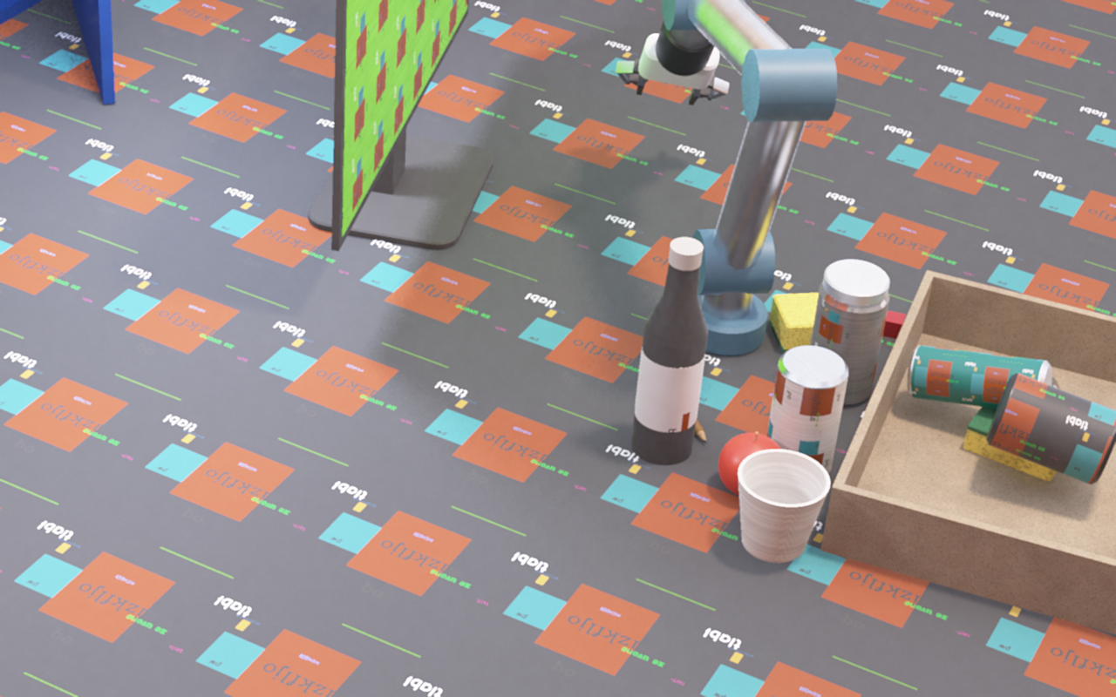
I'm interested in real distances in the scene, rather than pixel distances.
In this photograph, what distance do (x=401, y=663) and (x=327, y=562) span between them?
5.73 inches

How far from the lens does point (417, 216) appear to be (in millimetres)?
2485

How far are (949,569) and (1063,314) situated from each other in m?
0.395

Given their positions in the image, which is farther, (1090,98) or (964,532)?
(1090,98)

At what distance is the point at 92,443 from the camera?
2.128 meters

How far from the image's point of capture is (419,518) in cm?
207.3

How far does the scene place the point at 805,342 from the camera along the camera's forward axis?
2328mm

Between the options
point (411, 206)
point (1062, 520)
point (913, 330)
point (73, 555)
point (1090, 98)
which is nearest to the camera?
point (73, 555)

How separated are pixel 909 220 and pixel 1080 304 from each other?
0.747 ft

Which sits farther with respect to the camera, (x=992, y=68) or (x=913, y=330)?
(x=992, y=68)

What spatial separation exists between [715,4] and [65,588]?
0.847 m

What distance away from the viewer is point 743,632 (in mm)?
1978

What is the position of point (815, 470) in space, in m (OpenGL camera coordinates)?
(0.236, -0.112, -2.061)

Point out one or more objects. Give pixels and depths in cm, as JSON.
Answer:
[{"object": "can", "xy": [808, 402], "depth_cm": 209.6}]

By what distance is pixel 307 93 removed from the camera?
106.88 inches

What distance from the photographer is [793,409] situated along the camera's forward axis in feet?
6.908

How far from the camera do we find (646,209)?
100.47 inches

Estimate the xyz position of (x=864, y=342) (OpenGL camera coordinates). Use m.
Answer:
(0.302, 0.006, -2.219)
